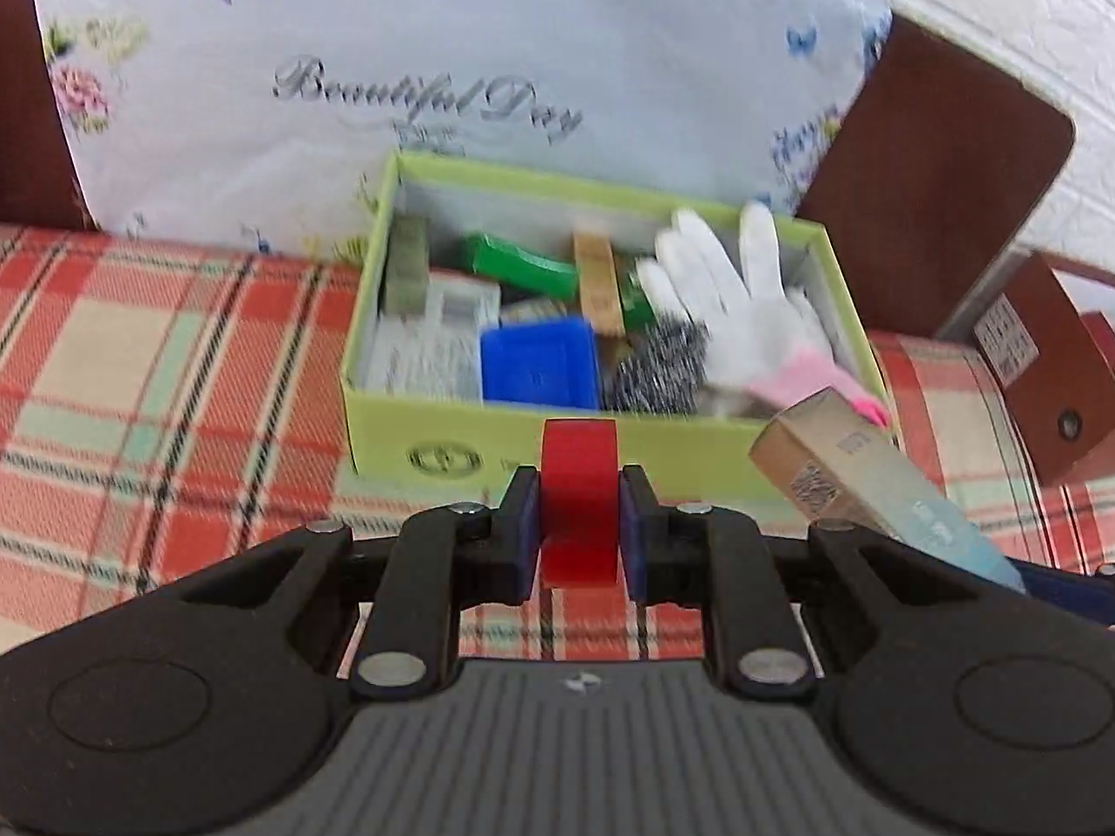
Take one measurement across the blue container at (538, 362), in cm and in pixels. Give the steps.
Physical size ≈ 5.5 cm
Edge pixels: (480, 370), (599, 362)
Apparent size = √((599 - 480)² + (370 - 362)²) = 119 px
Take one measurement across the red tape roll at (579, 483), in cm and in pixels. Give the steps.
Physical size ≈ 3.7 cm
Edge pixels: (579, 419), (579, 588)
Apparent size = 588 - 419 = 169 px
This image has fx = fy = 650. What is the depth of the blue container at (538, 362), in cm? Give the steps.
Distance from the camera = focal length · physical size / apparent size = 650 · 5.5 / 119 = 30.0 cm
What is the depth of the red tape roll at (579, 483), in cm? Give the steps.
Distance from the camera = focal length · physical size / apparent size = 650 · 3.7 / 169 = 14.2 cm
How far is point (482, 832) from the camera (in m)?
0.039
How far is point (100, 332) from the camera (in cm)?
31.4
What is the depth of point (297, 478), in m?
0.303
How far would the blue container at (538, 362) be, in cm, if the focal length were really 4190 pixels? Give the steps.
Distance from the camera = focal length · physical size / apparent size = 4190 · 5.5 / 119 = 193.7 cm
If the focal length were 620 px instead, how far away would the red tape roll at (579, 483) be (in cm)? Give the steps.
Distance from the camera = focal length · physical size / apparent size = 620 · 3.7 / 169 = 13.6 cm
